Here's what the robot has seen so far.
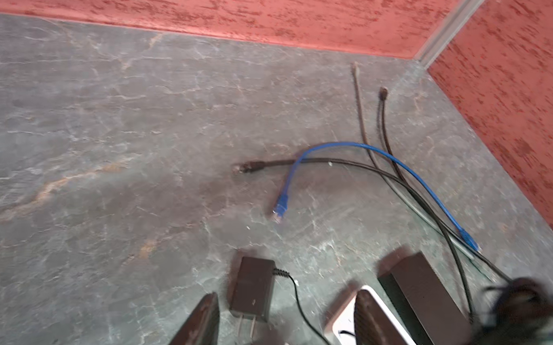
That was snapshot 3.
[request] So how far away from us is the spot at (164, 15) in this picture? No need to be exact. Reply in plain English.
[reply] 471 millimetres, roughly.
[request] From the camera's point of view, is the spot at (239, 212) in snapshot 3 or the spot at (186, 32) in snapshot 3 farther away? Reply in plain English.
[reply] The farther one is the spot at (186, 32) in snapshot 3.
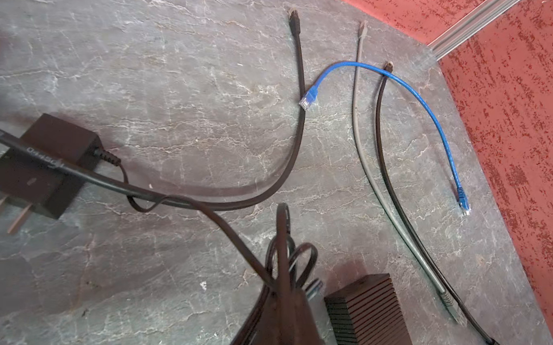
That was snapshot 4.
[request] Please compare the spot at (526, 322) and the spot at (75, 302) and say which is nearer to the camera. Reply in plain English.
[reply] The spot at (75, 302) is closer.
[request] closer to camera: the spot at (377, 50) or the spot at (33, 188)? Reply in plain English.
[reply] Closer: the spot at (33, 188)
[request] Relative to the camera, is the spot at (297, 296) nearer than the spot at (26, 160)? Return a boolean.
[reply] True
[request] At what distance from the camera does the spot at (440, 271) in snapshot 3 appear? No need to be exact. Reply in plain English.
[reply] The camera is 394 millimetres from the spot at (440, 271) in snapshot 3.
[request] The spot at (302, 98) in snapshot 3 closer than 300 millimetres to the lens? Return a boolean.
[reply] False
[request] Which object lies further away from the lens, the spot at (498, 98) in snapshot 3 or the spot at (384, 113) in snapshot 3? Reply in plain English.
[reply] The spot at (498, 98) in snapshot 3 is the more distant one.
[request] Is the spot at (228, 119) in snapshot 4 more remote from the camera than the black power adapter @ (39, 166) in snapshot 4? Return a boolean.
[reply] True
